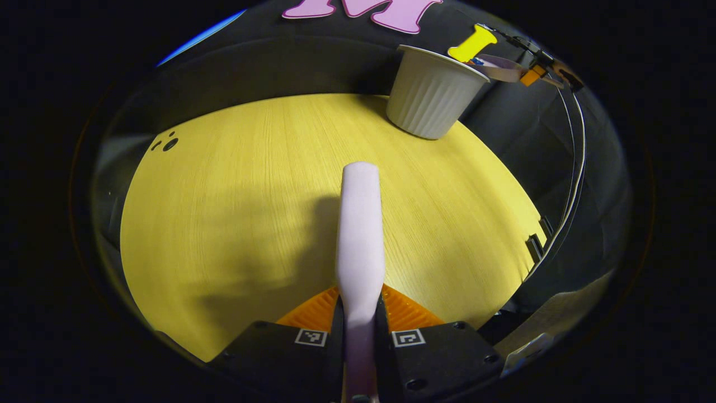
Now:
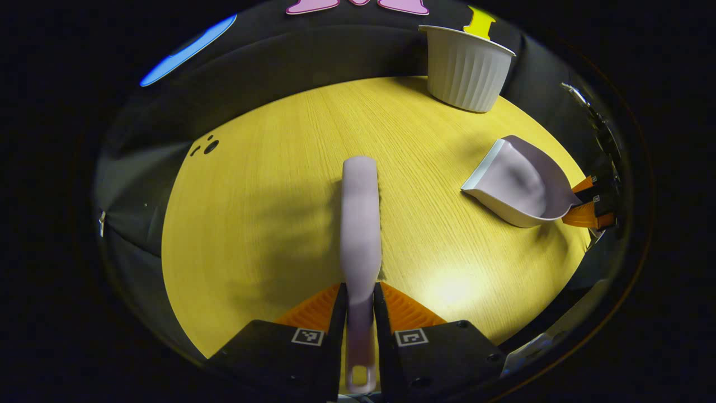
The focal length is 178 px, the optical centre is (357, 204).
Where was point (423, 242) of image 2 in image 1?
hidden
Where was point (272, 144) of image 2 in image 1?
[224, 152]
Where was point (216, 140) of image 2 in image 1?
[176, 137]
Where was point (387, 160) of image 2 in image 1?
[327, 182]
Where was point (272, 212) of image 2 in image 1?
[216, 223]
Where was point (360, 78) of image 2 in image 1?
[323, 92]
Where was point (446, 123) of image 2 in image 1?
[392, 148]
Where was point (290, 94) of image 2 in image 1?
[253, 100]
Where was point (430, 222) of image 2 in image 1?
hidden
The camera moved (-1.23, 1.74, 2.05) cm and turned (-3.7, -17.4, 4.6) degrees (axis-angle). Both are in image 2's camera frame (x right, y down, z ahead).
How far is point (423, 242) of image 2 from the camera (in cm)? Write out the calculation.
Match in image 1: hidden, so can't triangulate
Estimated depth ≈ 20.0 cm
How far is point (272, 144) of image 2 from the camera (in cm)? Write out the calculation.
Match in image 1: (224, 152)
Lens distortion: too large to triangulate
Estimated depth ≈ 30.7 cm
